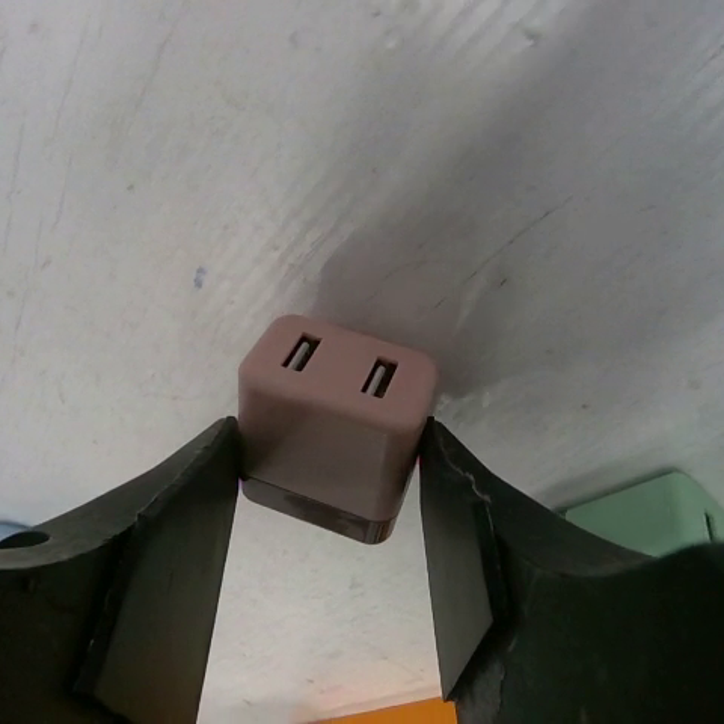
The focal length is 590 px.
How wide is the brown-pink plug adapter, so I know how far to open the claw, in centimeters? Answer in JSON.

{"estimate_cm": 3.8}

Give the depth of the brown-pink plug adapter relative to the camera. Give it in centimeters. Answer in JSON.

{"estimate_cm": 11.8}

